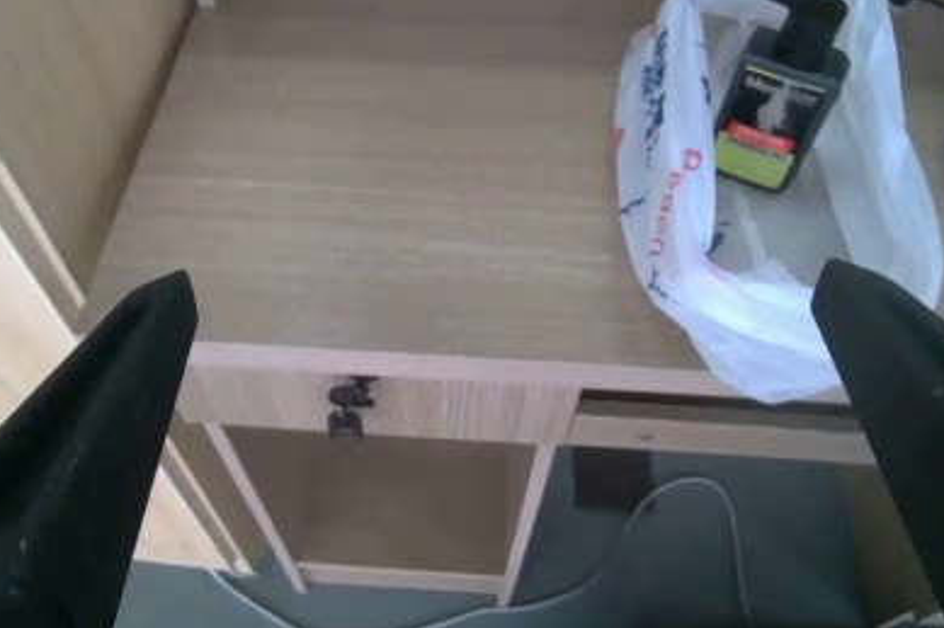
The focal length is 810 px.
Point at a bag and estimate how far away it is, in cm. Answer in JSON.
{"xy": [731, 243], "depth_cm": 53.3}
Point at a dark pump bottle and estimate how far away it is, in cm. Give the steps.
Pixel: (792, 71)
Endpoints: (739, 67), (828, 105)
Apparent size = sqrt((828 - 739)**2 + (105 - 67)**2) = 97 px
Actual size ~ 5.8 cm
Distance = focal length * actual size / apparent size = 810 * 5.8 / 97 = 48.4 cm
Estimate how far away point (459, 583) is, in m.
1.053
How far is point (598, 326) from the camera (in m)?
0.494
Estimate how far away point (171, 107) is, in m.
0.600
